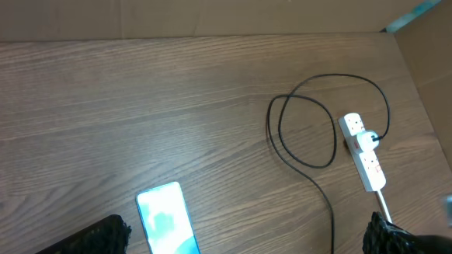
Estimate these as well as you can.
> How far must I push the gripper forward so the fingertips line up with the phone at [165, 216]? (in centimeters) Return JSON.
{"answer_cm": 26.5}
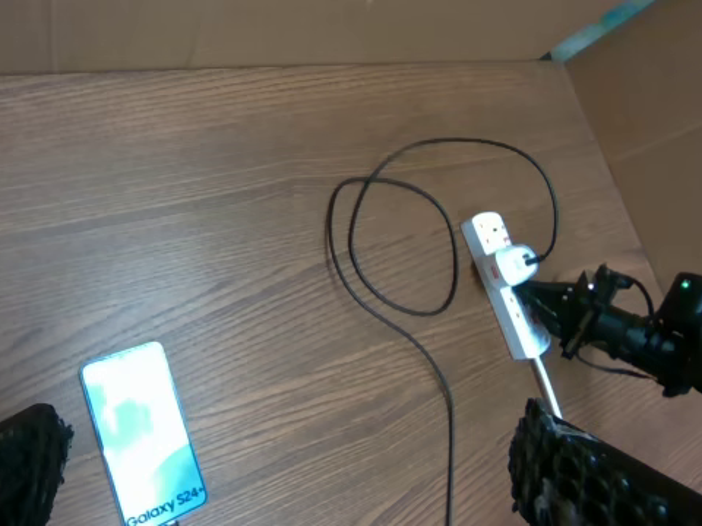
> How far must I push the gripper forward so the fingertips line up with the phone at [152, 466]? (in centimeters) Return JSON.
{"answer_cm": 23.5}
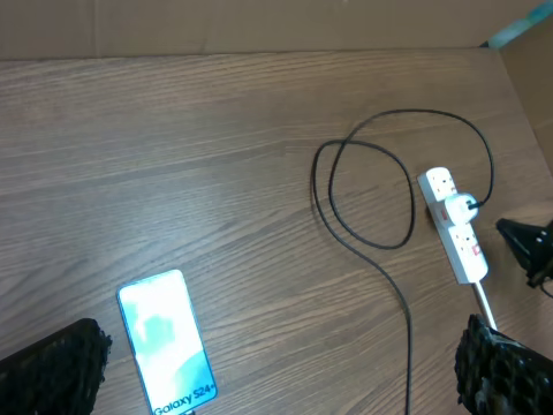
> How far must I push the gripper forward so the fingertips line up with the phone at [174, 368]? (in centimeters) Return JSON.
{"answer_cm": 23.5}
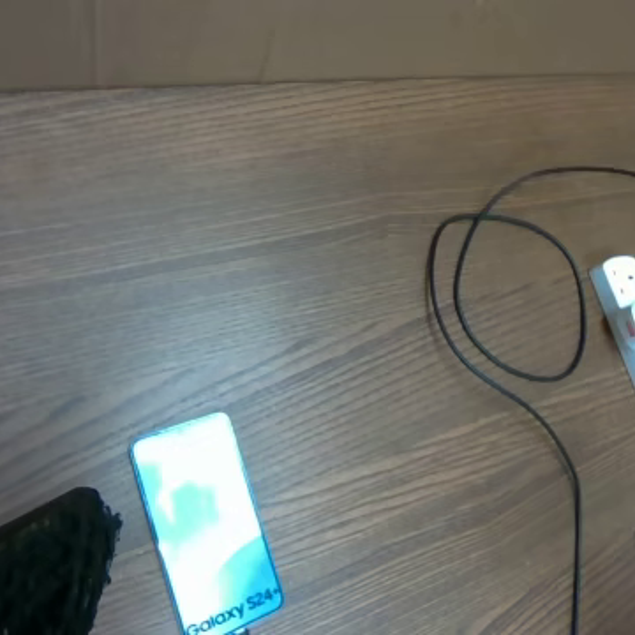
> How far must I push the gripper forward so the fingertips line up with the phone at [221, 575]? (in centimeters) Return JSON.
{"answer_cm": 23.0}
